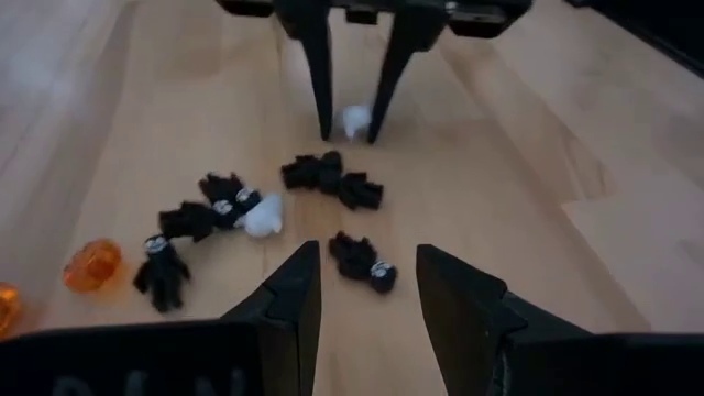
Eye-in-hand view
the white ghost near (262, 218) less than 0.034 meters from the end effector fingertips No
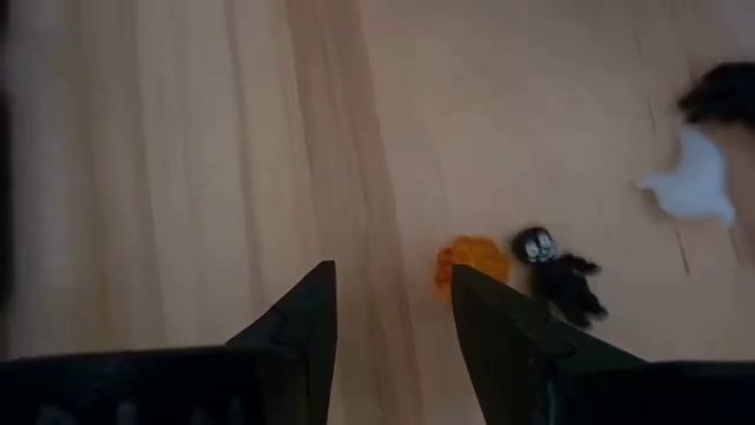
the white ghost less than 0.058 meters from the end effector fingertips No
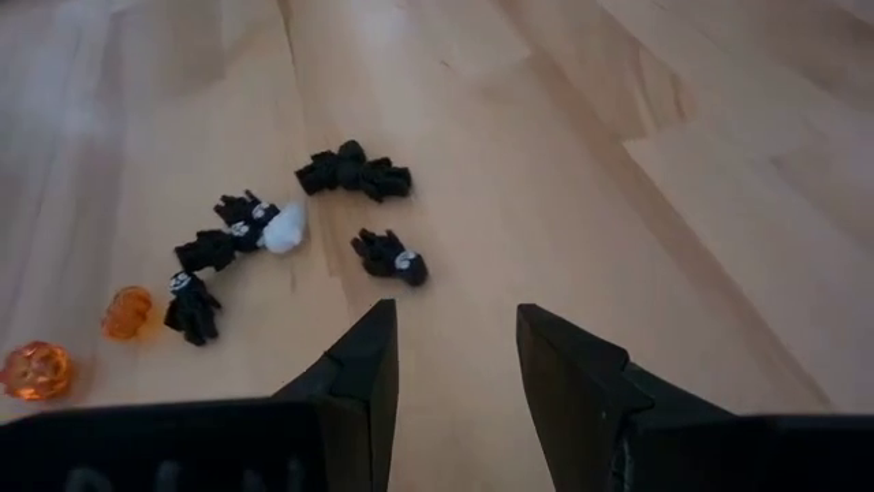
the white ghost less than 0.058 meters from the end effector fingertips No
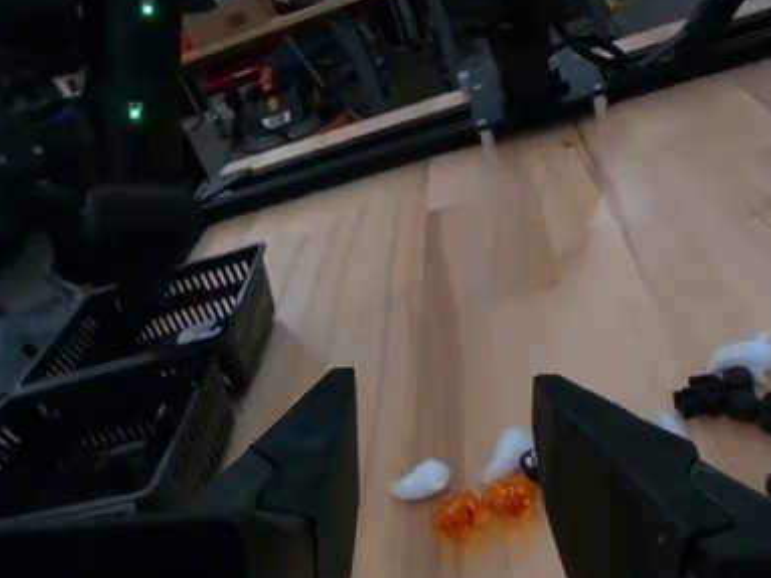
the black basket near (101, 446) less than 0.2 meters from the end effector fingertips No
